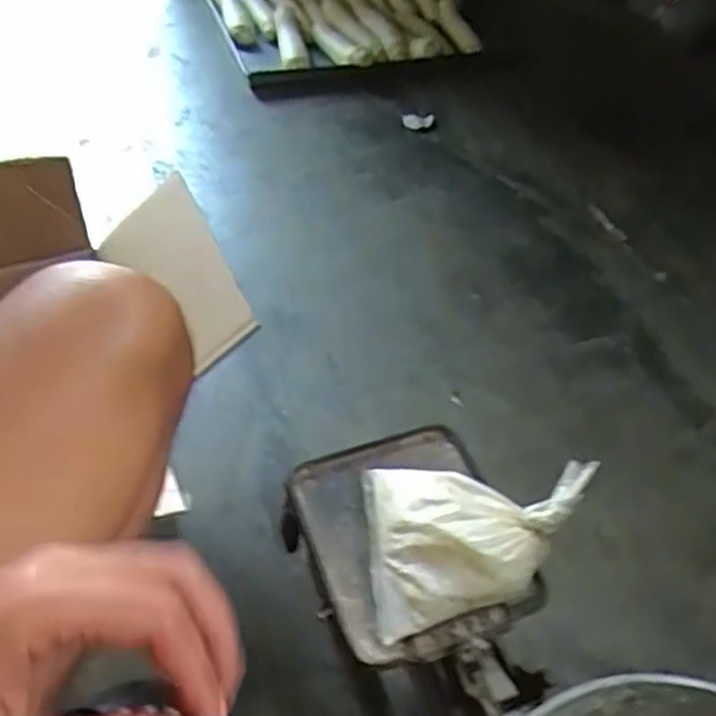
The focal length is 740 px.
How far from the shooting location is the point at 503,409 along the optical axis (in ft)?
2.862

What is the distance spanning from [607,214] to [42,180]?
86.2 cm

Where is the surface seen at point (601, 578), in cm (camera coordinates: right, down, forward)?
(23.8, 21.7, 72.2)

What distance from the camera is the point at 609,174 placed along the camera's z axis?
1282 millimetres

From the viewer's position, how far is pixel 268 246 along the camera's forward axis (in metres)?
1.065

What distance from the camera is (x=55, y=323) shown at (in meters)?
0.399

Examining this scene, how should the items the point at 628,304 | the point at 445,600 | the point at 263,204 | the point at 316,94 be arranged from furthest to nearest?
the point at 316,94 > the point at 263,204 > the point at 628,304 > the point at 445,600

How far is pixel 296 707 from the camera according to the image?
649 mm

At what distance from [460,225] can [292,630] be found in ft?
2.209

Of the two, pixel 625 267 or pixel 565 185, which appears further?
pixel 565 185

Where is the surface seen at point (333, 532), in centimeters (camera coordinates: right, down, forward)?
(-2.0, 13.9, 58.7)

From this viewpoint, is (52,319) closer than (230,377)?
Yes

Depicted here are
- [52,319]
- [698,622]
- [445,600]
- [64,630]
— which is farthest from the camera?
[698,622]

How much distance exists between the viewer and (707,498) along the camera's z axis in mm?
834

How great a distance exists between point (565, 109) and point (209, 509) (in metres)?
0.914

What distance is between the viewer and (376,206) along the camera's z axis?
1136mm

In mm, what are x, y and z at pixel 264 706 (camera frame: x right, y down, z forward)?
(-83, 307, 650)

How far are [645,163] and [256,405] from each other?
87.6cm

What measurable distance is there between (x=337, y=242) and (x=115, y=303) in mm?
678

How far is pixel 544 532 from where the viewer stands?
535 millimetres

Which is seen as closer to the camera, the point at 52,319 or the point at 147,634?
the point at 147,634

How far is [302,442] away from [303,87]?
0.927 metres

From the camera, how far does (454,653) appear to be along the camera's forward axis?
546mm
